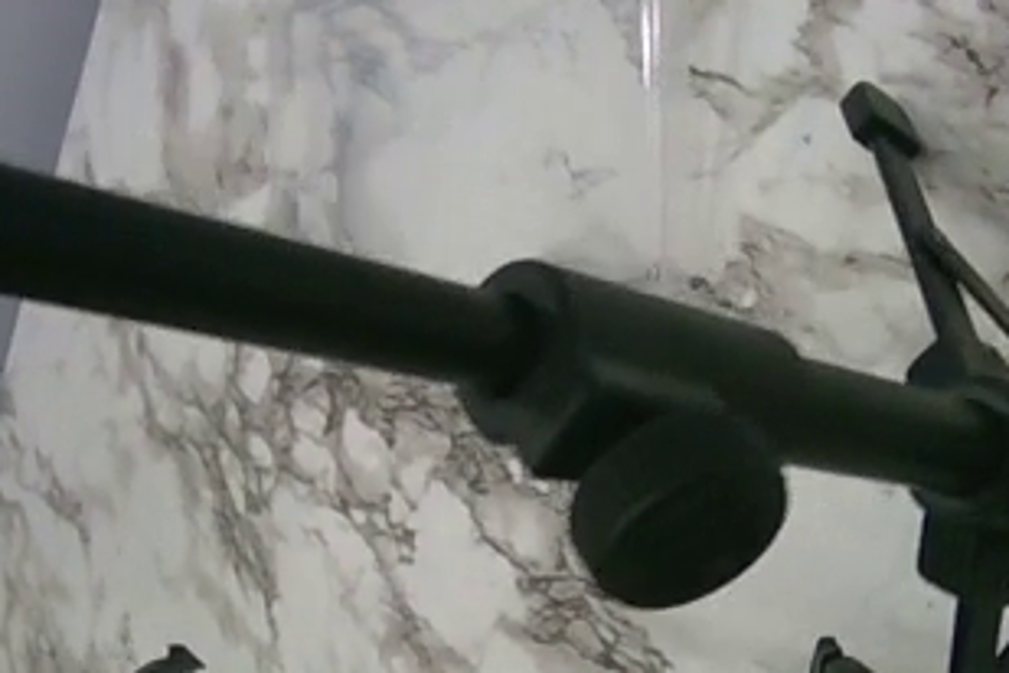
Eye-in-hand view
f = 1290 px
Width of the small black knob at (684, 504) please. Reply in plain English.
The physical width of the small black knob at (684, 504) comes out to 2.1 cm.
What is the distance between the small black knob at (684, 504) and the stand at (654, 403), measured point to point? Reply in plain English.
Measured point to point, the small black knob at (684, 504) and the stand at (654, 403) are 1.3 cm apart.
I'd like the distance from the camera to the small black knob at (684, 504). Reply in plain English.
The distance from the camera to the small black knob at (684, 504) comes out to 12.1 cm.
